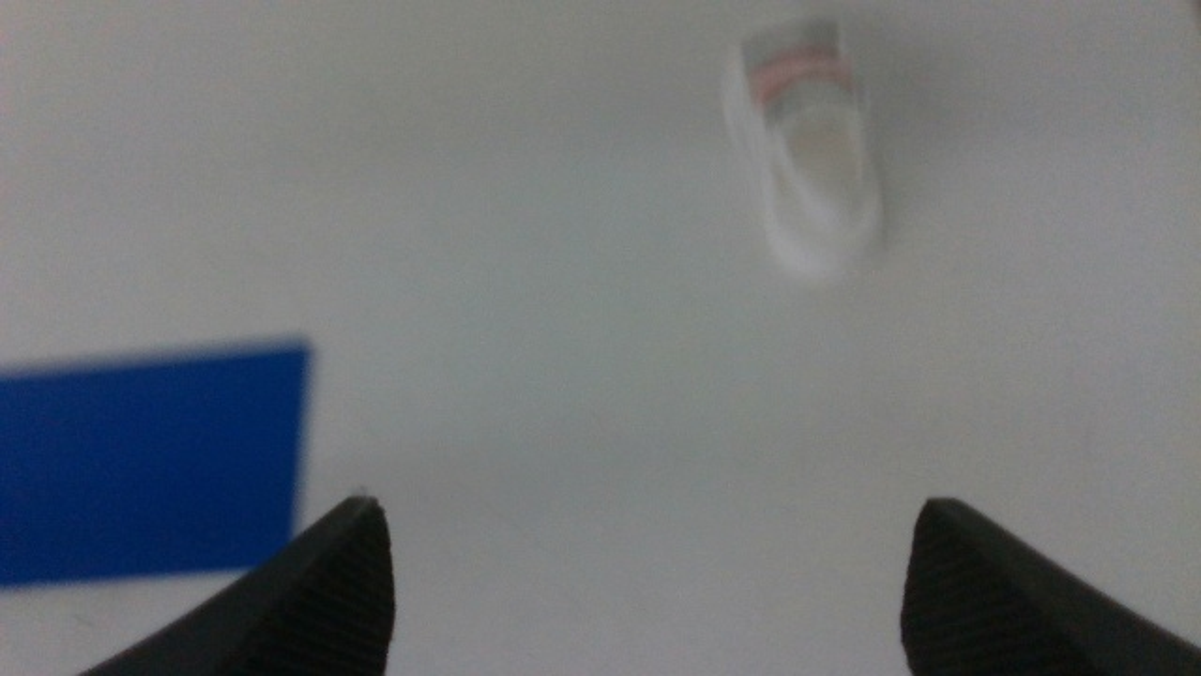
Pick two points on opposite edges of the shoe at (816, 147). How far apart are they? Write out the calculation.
Real span ≈ 5.0 cm
Edge pixels: (750, 170), (867, 130)
Span in the image = √((867 − 750)² + (170 − 130)²) = 124 px
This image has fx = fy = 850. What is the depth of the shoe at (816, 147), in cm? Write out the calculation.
Distance from the camera = focal length × real span ÷ span in the image = 850 × 5.0 ÷ 124 = 34.3 cm
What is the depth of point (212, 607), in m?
0.088
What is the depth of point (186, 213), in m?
0.426
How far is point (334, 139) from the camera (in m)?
0.430
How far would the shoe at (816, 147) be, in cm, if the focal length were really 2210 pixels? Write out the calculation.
Distance from the camera = focal length × real span ÷ span in the image = 2210 × 5.0 ÷ 124 = 89.1 cm
